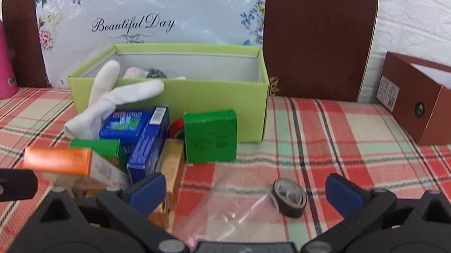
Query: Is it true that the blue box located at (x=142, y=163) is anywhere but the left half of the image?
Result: no
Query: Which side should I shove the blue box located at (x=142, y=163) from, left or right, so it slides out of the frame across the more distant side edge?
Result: left
